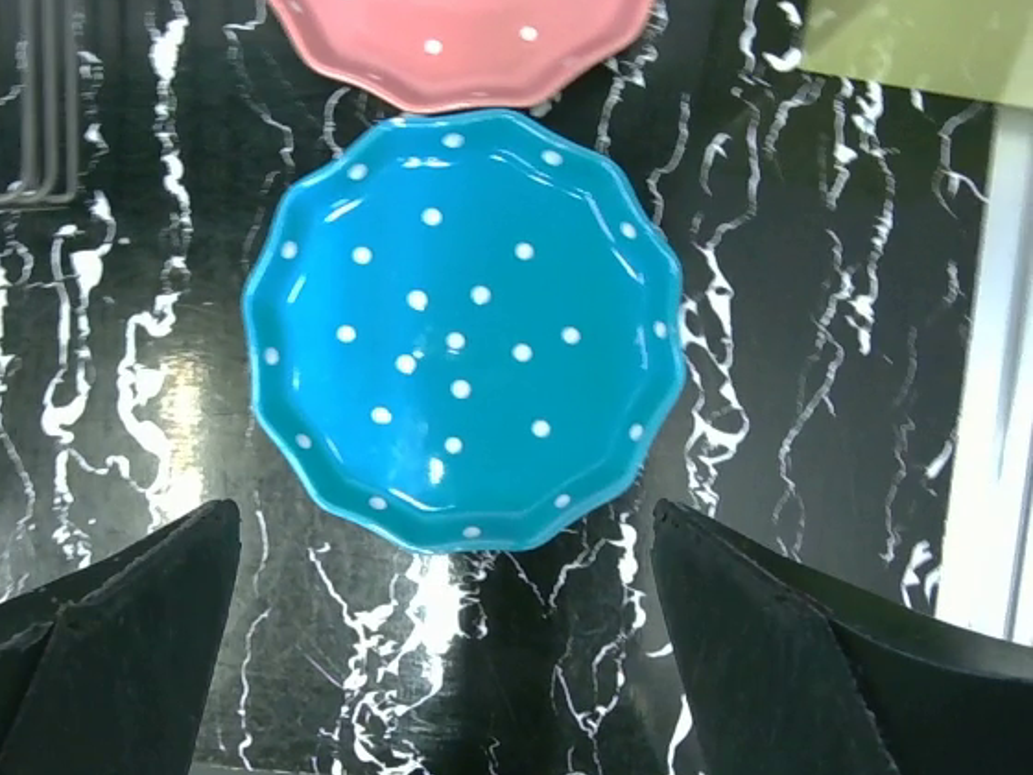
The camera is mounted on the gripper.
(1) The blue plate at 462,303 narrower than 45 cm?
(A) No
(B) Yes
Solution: B
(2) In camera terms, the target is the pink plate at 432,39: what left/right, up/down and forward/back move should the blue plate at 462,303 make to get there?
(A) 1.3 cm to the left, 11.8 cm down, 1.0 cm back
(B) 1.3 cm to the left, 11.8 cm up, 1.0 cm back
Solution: B
